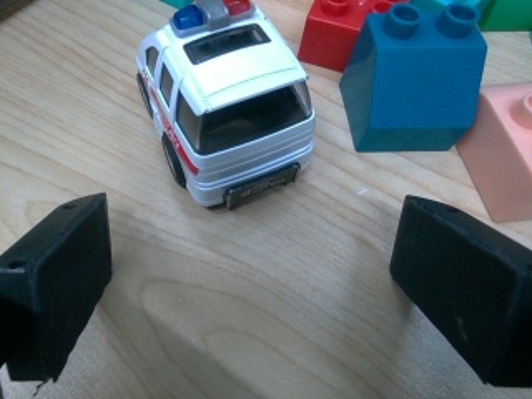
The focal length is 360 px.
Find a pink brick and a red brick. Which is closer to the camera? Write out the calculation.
Pink brick: pixel (529, 150), depth ≈ 9.7 cm
Red brick: pixel (333, 29), depth ≈ 12.4 cm
Comparison: 9.7 < 12.4
Closer: pink brick
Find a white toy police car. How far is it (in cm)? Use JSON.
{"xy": [230, 92], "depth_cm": 8.2}
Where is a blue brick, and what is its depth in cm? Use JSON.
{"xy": [413, 75], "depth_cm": 10.4}
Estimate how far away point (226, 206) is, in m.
0.11
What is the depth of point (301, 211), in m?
0.11
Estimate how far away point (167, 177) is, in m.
0.12
